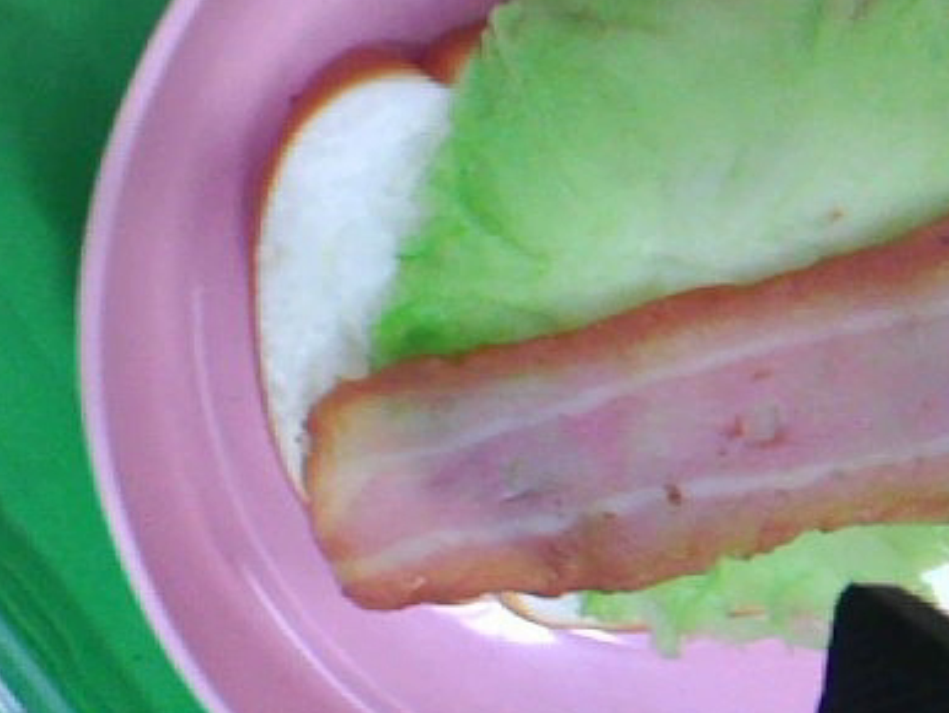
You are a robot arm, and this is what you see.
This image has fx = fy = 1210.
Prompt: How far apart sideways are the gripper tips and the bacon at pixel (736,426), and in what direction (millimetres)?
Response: From here, 62 mm right.

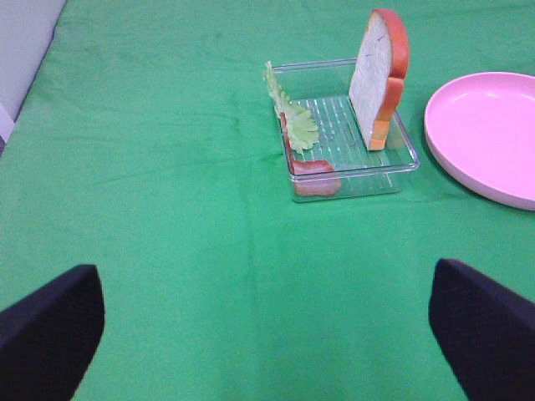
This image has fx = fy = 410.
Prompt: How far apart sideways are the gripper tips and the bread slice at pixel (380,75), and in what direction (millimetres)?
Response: From here, 125 mm right.

